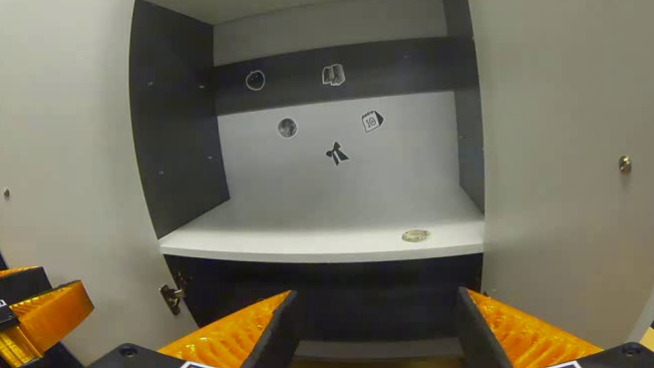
Estimate, in the real 3D scene, the distance from point x=159, y=184 to the white shoe cabinet at x=328, y=239. Report lengths in cm. A rough figure will do. Answer in JSON.
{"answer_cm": 29}
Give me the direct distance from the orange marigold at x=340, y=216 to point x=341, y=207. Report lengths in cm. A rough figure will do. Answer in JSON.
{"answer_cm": null}
